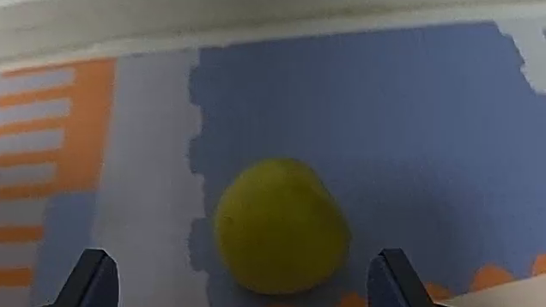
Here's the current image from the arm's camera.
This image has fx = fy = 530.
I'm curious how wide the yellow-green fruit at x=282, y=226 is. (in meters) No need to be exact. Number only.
0.05
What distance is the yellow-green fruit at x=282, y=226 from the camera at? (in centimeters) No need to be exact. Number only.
17
